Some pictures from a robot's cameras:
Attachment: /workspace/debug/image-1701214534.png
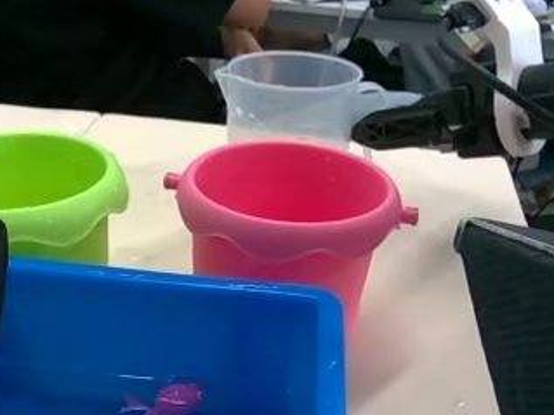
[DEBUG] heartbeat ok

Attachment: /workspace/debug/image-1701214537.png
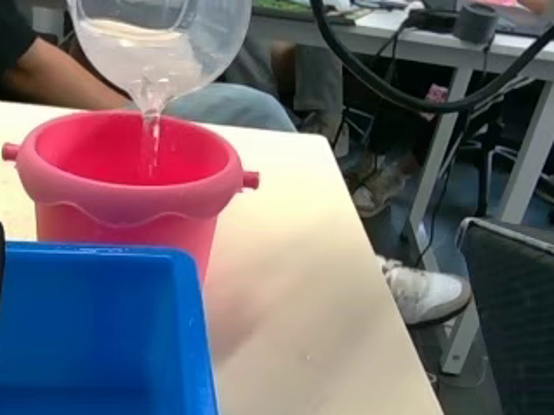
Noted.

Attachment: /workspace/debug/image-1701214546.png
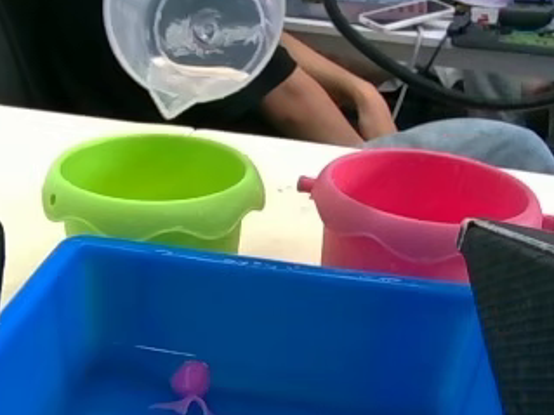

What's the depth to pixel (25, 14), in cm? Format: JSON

{"result_cm": 96.0}

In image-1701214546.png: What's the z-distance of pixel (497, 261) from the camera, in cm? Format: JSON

{"result_cm": 9.3}

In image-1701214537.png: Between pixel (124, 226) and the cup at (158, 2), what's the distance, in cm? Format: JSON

{"result_cm": 12.3}

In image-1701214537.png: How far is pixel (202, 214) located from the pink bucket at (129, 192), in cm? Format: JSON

{"result_cm": 3.8}

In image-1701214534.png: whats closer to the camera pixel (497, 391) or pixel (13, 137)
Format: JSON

{"result": "pixel (497, 391)"}

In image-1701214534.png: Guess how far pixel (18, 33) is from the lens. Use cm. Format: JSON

{"result_cm": 96.5}

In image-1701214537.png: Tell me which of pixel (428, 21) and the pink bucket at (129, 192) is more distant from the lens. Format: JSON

{"result": "pixel (428, 21)"}

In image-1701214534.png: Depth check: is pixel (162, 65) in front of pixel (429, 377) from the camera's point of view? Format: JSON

{"result": false}

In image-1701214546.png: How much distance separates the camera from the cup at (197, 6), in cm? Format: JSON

{"result_cm": 36.0}

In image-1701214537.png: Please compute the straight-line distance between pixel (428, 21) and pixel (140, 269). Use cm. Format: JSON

{"result_cm": 104.0}

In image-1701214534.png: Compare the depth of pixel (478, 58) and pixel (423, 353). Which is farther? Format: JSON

{"result": "pixel (478, 58)"}

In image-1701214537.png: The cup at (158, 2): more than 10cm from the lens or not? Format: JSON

{"result": true}

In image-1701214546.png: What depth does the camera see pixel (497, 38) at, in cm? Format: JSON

{"result_cm": 116.9}

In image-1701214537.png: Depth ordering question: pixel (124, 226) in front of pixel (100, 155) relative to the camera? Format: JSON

{"result": true}

